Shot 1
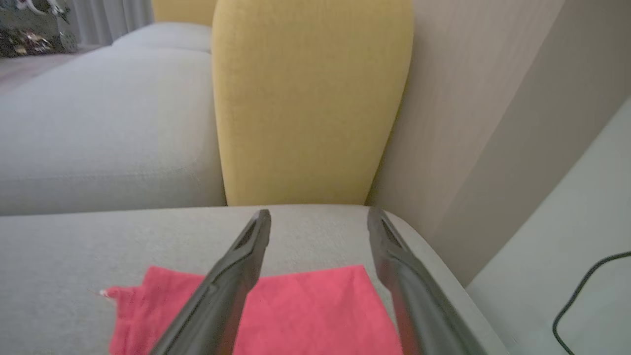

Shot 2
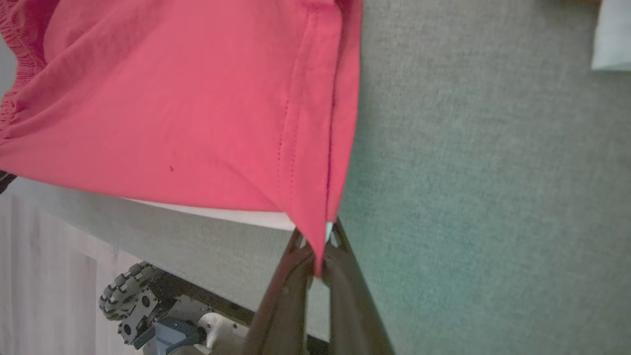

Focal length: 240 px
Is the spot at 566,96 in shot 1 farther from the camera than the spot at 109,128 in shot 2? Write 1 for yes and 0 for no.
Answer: 1
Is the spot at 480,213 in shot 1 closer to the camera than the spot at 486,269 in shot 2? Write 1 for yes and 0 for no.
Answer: 0
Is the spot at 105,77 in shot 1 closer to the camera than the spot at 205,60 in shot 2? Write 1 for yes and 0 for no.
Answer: 0
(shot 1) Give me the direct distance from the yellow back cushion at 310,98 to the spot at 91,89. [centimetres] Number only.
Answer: 61.9
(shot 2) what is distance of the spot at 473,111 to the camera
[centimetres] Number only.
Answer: 11.7
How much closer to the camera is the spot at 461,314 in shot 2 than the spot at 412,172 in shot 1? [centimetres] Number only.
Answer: 30.8
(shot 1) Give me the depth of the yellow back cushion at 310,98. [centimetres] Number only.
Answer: 35.5
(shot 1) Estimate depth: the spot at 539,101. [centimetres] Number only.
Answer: 27.5
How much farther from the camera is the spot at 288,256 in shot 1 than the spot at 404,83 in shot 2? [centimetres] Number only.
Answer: 16.0
